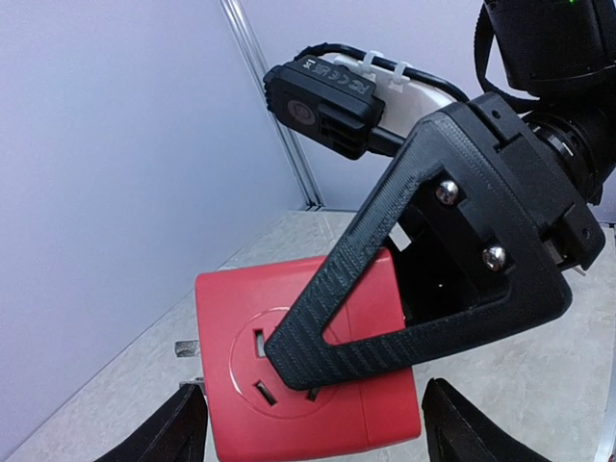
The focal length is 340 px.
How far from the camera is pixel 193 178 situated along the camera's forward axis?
2.165 feet

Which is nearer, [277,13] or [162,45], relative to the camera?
[162,45]

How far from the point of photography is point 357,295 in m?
0.09

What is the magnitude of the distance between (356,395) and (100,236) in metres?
0.60

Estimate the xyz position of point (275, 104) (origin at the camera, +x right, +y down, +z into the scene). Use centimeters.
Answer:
(-1.6, -6.0, 15.4)

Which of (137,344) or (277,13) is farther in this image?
(277,13)

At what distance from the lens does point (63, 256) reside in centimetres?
48.6

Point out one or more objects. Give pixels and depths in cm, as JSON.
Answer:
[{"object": "red socket cube", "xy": [298, 425], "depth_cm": 8.1}]

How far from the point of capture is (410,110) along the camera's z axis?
13.0cm

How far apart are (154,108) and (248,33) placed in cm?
29.2

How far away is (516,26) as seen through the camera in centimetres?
11.0

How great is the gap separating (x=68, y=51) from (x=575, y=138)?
701mm

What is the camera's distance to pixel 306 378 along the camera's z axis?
8.0 centimetres

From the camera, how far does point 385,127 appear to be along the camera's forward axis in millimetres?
139

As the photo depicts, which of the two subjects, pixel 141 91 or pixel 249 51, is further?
pixel 249 51

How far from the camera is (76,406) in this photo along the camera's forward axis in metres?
0.46

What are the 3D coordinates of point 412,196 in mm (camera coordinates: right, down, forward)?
(27, -9, 85)
